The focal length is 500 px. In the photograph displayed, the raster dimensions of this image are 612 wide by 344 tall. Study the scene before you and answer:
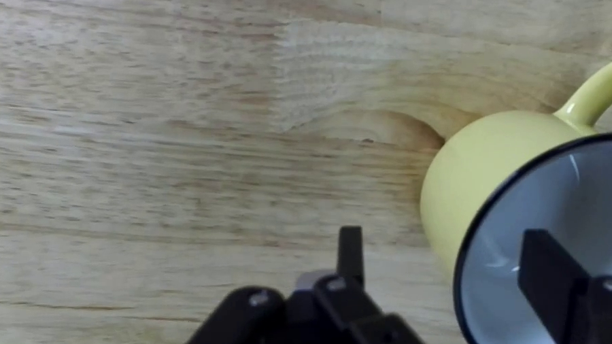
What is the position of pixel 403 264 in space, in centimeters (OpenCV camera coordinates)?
(5.0, 4.8, 25.0)

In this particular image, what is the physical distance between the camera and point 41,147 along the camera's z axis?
0.775ft

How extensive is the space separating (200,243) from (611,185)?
188 mm

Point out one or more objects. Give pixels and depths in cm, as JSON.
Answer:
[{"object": "mug", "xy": [485, 162], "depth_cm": 17.4}]

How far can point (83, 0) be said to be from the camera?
220mm

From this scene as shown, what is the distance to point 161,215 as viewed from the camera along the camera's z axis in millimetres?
244

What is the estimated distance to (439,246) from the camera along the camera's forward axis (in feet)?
0.632

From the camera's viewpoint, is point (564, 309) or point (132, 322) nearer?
point (564, 309)

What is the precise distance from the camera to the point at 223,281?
0.253 metres

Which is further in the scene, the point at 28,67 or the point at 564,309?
the point at 28,67

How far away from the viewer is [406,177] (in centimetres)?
23.8

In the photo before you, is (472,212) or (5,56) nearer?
(472,212)

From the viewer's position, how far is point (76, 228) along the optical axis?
0.810 feet

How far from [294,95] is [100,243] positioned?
117mm

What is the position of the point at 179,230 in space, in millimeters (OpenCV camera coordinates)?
(-60, 29, 247)

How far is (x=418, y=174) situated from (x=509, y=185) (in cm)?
8.9

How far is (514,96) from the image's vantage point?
22.7 cm

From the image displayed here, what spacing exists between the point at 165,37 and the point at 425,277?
0.548 ft
